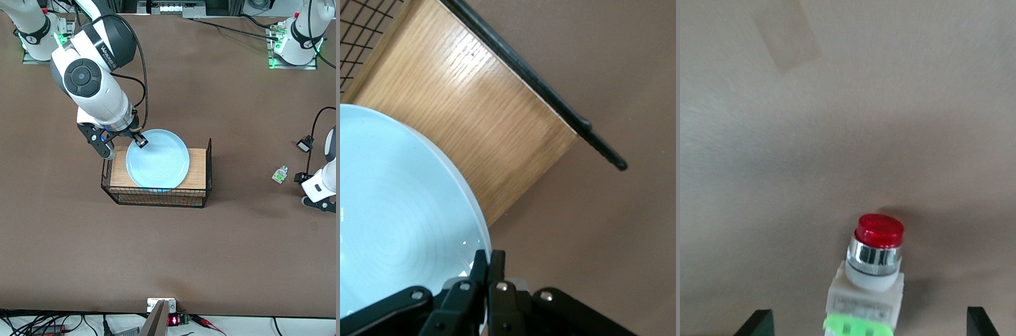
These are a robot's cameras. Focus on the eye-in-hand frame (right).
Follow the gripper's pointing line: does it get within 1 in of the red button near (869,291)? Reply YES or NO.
YES
